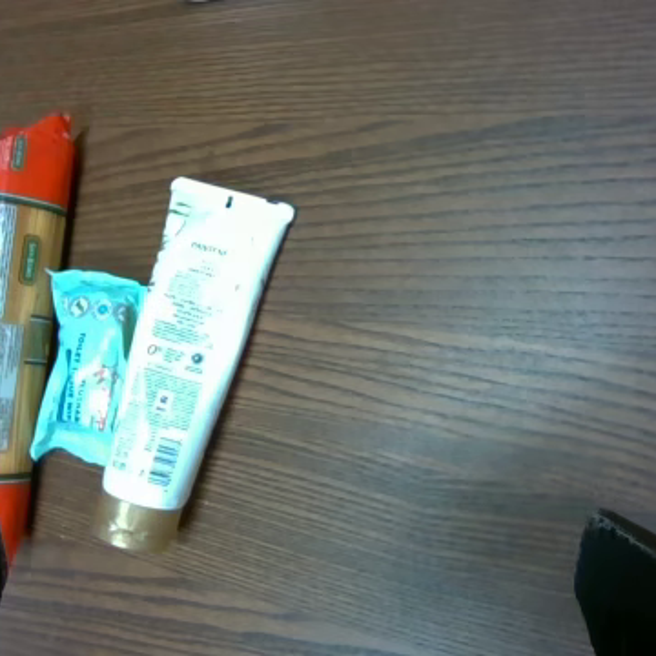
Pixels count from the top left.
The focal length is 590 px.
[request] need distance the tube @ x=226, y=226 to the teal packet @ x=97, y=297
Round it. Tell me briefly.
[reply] Just about 10 cm.
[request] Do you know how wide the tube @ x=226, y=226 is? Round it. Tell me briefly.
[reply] About 6 cm across.
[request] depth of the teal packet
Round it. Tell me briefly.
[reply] Somewhere near 37 cm.
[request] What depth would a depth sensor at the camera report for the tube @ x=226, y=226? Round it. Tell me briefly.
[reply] 35 cm, roughly.
